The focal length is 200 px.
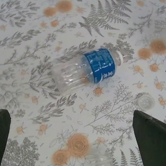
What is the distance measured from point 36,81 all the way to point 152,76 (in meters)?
0.255

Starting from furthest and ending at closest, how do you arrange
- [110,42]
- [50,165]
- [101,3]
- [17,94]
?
[101,3] > [110,42] > [17,94] > [50,165]

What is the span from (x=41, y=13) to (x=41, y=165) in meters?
0.354

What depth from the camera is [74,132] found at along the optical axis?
39.7cm

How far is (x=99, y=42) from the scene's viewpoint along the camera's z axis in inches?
18.68

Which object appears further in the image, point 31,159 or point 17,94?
point 17,94

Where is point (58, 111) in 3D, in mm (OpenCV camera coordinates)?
(-52, 60, 410)

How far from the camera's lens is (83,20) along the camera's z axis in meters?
0.495

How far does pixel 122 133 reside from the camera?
0.402 metres

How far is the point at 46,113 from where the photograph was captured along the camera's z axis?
1.336 ft

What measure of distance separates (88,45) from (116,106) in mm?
155

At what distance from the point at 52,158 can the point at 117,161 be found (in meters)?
0.124

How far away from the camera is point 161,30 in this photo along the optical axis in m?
0.496

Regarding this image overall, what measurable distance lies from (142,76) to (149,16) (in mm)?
163

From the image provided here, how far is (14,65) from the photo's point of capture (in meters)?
0.442

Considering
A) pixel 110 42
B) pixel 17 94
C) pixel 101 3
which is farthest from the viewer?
pixel 101 3

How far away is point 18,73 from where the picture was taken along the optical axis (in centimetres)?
43.6

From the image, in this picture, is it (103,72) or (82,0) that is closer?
(103,72)

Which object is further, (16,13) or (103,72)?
(16,13)

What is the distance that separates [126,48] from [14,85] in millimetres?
268

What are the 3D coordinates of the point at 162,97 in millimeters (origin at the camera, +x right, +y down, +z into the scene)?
(167, 32, 434)

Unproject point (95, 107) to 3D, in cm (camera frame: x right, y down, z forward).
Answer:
(2.5, 5.2, 41.8)

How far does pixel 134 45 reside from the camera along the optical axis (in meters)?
0.477
